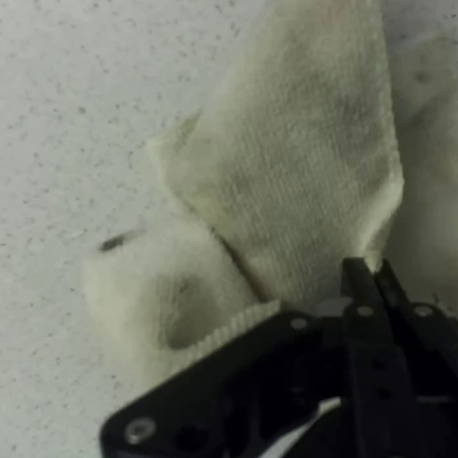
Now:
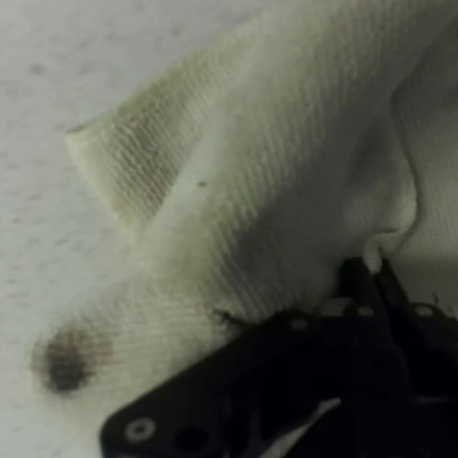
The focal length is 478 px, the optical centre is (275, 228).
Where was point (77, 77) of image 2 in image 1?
[106, 123]
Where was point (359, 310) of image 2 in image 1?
on the gripper
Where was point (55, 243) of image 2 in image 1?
[44, 226]
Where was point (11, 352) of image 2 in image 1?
out of view
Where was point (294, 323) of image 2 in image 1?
on the gripper
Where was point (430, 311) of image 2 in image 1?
on the gripper
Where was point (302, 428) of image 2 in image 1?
on the gripper
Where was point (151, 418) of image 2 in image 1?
on the gripper
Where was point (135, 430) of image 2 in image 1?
on the gripper
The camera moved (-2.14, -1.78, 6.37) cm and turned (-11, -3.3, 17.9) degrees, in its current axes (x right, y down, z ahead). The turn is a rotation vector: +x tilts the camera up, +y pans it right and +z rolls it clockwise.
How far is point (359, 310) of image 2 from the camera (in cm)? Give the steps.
Match in image 1: it moves with the camera, so can't triangulate
Depth ≈ 12.8 cm
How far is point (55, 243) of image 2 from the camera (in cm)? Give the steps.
Match in image 1: (44, 226)
Lens distortion: small
With the camera's turn undone = (44, 226) rotated by (11, 3.3, -17.9) degrees = (72, 202)
Parallax in y = 202 − 243 = -41 px
Pixels from centre = 202 − 228 = -26 px
Depth = (focal length × move down − pixels from centre × move ahead) ÷ parallax = (478 × (-1.78) − (-26) × 6.37) ÷ (-41) = (-850.84 − (-165.62)) ÷ (-41) = -685.22 ÷ (-41) = 16.7 cm
